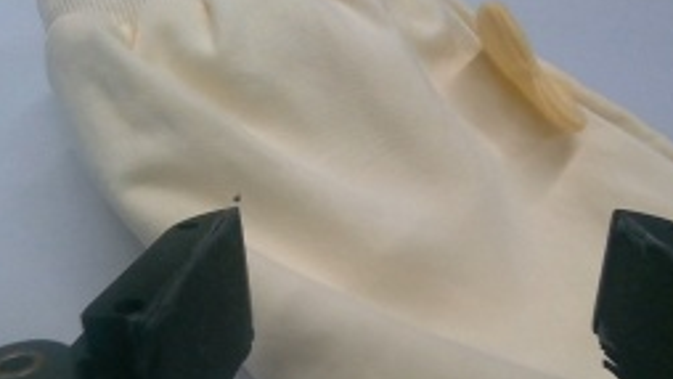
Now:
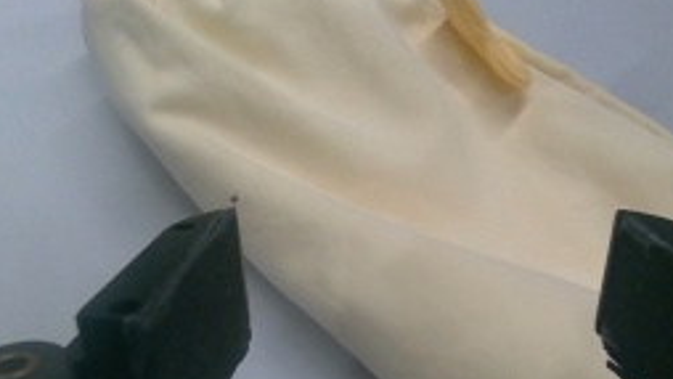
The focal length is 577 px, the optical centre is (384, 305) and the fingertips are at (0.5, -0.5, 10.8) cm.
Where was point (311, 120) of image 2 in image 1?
[318, 192]
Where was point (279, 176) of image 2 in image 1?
[279, 269]
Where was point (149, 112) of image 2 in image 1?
[124, 184]
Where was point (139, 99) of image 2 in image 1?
[112, 168]
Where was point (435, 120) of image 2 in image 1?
[464, 179]
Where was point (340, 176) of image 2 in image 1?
[354, 258]
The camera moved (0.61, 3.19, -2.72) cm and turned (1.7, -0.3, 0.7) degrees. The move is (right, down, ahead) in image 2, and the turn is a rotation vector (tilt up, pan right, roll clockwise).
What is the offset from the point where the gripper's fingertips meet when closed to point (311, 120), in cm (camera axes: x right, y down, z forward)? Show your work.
Match in image 1: (318, 192)
Lens distortion: small
Corrected for the turn = (318, 192) rotated by (-1.7, 0.3, -0.7) degrees = (320, 211)
Disparity in y = 211 - 120 = 91 px
Pixels from centre = 211 - 305 = -94 px
Depth = (focal length · move down - pixels from centre · move ahead) / disparity = (577 · 3.19 - (-94) · (-2.72)) / 91 = (1840.63 - 255.68) / 91 = 1584.95 / 91 = 17.4 cm
Right of the camera = (x - centre x) · depth / focal length = (311 - 384) · 17.4 / 577 = -2.2 cm
Down from the camera = (y - centre y) · depth / focal length = (120 - 305) · 17.4 / 577 = -5.6 cm
From the fingertips = (right, down, depth) - fingertips = (-2.2, -5.6, 17.4) - (0.5, -0.5, 10.8) = (-2.7, -5.1, 6.6) cm
Would closing now pinch that exact spot? no
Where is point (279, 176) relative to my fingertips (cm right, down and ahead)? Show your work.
Match in image 1: (279, 269)
Lens distortion: small
Corrected for the turn = (279, 269) rotated by (-1.7, 0.3, -0.7) degrees = (282, 287)
Disparity in y = 287 - 176 = 111 px
Pixels from centre = 287 - 305 = -18 px
Depth = (focal length · move down - pixels from centre · move ahead) / disparity = (577 · 3.19 - (-18) · (-2.72)) / 111 = (1840.63 - 48.96) / 111 = 1791.67 / 111 = 16.1 cm
Right of the camera = (x - centre x) · depth / focal length = (279 - 384) · 16.1 / 577 = -2.9 cm
Down from the camera = (y - centre y) · depth / focal length = (176 - 305) · 16.1 / 577 = -3.6 cm
From the fingertips = (right, down, depth) - fingertips = (-2.9, -3.6, 16.1) - (0.5, -0.5, 10.8) = (-3.4, -3.1, 5.3) cm
Would closing now pinch that exact spot? no
